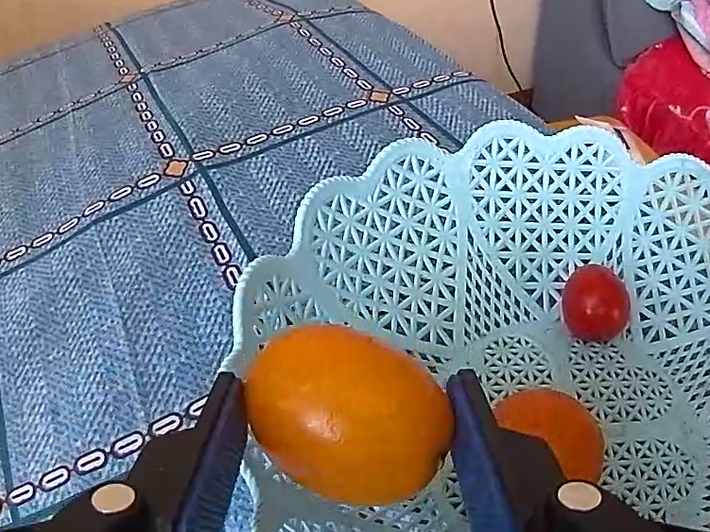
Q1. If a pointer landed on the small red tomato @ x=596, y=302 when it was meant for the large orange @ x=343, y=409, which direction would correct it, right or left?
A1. left

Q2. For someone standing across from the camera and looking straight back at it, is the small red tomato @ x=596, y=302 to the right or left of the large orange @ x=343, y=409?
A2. left

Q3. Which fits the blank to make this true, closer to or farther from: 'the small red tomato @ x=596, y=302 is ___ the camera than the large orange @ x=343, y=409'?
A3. farther from

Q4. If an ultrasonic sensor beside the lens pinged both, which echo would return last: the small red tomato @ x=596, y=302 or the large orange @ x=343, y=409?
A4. the small red tomato

